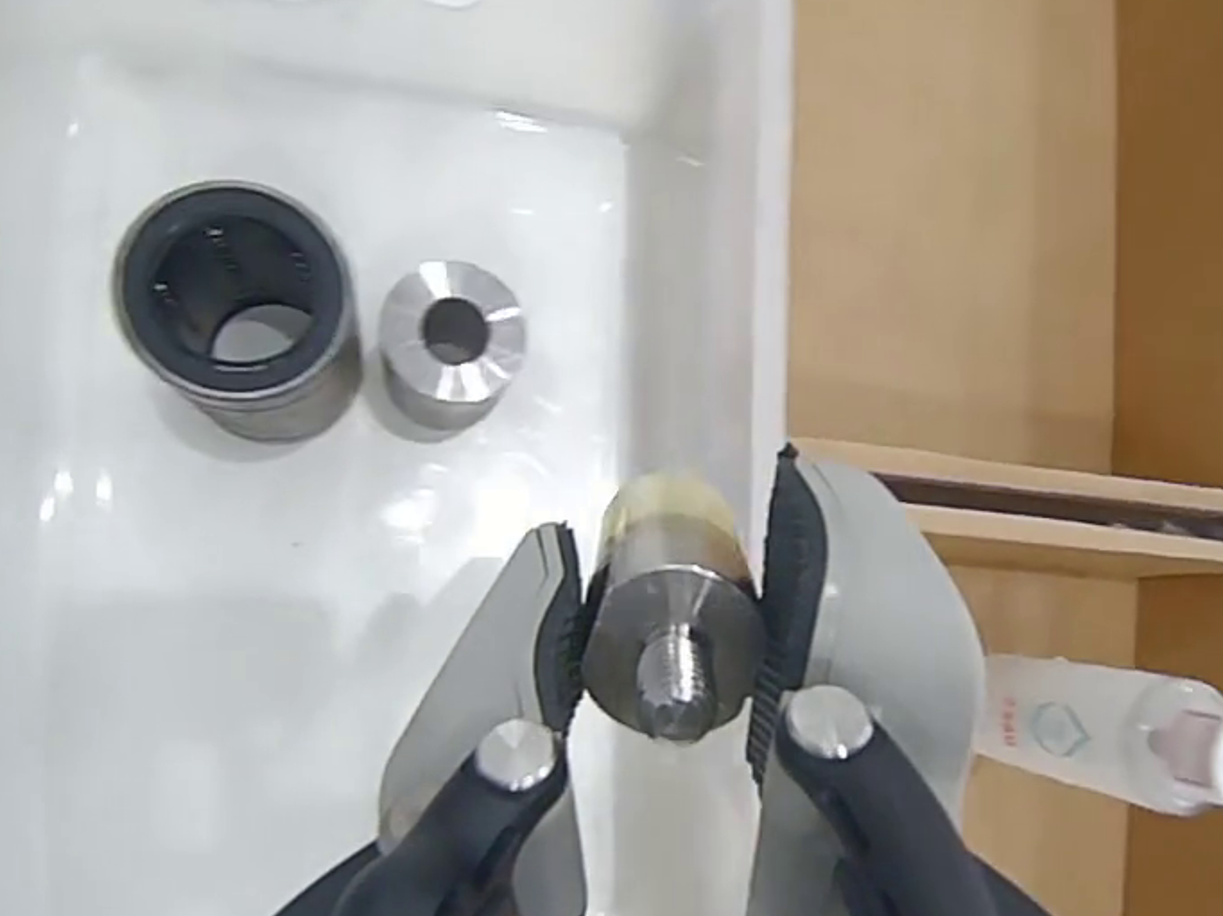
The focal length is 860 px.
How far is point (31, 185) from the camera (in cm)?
24.0
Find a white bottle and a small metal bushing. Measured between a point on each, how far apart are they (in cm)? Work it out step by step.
White bottle: at (1168, 744), depth ≈ 23.7 cm
Small metal bushing: at (226, 285), depth ≈ 23.2 cm
Gap across the image ≈ 29.1 cm
Depth gap = 23.7 − 23.2 = 0.5 cm
Straight-line distance = √(gap across the image² + depth gap²) = √(29.1² + 0.5²) = 29.1 cm
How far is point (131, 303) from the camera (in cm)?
18.8
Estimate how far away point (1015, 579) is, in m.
0.34
